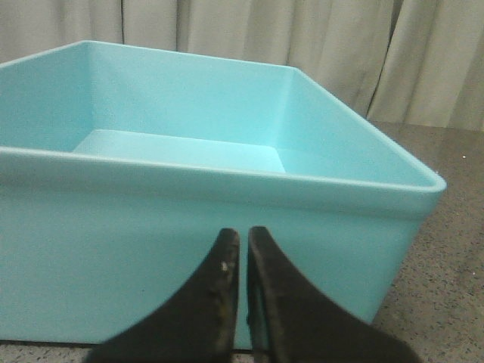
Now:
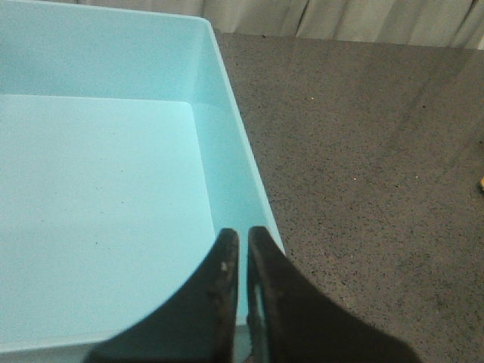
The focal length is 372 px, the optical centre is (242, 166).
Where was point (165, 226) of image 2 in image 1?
hidden
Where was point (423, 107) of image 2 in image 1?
out of view
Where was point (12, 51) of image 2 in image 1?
[130, 96]
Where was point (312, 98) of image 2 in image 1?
hidden
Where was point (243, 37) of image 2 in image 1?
hidden
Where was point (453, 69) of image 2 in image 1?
out of view
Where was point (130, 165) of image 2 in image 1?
hidden
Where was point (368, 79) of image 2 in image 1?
[448, 149]
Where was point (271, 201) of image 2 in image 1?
[367, 221]
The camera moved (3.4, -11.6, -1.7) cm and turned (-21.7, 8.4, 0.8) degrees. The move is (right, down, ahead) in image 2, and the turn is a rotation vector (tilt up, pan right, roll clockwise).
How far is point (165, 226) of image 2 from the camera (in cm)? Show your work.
Match in image 1: hidden, so can't triangulate
Depth by eye ≈ 31.4 cm
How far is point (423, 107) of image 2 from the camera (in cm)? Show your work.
Match in image 1: out of view, so can't triangulate
Depth by eye ≈ 56.1 cm
